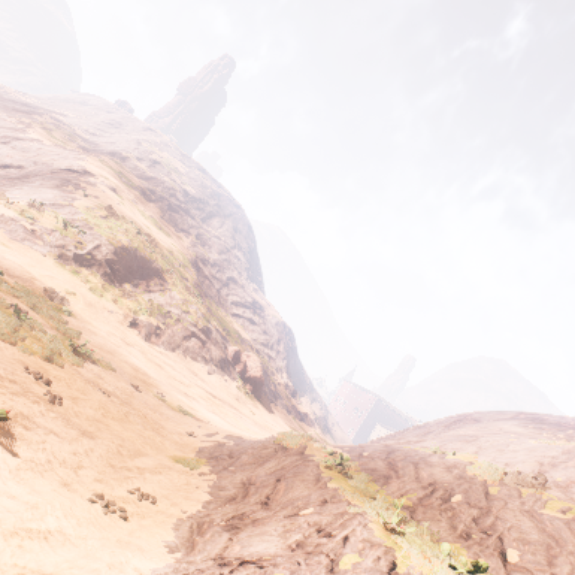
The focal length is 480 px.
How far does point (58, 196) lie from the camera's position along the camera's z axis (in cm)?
3801

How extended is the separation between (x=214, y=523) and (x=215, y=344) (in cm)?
3216

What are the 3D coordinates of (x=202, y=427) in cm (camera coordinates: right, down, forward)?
(-317, 521, 1880)

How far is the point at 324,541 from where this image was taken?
27.1 ft

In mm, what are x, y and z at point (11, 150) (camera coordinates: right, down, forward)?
(-26979, -13660, 47228)

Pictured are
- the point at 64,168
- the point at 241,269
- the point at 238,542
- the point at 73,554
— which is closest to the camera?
the point at 73,554

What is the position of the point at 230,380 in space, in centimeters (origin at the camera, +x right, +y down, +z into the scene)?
(-465, 757, 4122)

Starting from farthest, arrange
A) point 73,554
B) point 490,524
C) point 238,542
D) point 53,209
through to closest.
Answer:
1. point 53,209
2. point 490,524
3. point 238,542
4. point 73,554

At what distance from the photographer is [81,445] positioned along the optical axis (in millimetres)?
10817

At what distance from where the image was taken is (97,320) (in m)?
26.6

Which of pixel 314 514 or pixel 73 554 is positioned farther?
pixel 314 514

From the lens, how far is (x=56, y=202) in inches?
1447

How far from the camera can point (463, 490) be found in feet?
42.2

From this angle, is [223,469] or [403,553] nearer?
[403,553]

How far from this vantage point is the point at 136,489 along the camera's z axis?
10.3m

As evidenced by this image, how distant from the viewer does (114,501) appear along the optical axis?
9285 mm

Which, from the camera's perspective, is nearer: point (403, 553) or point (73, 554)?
point (73, 554)

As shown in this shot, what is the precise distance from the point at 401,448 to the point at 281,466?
19.0 ft

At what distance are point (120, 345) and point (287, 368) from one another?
44.5 m

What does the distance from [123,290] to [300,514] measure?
26359mm

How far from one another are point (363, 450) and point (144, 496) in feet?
28.9

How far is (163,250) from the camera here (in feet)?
150

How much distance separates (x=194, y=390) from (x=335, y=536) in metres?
21.3
